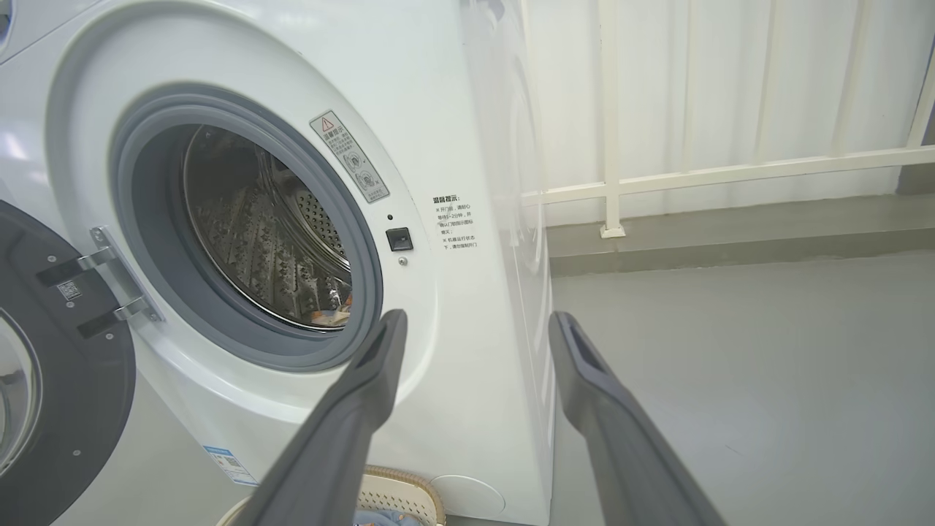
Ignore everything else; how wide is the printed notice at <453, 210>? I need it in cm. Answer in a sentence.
The real-world width of the printed notice at <453, 210> is close to 3.1 centimetres.
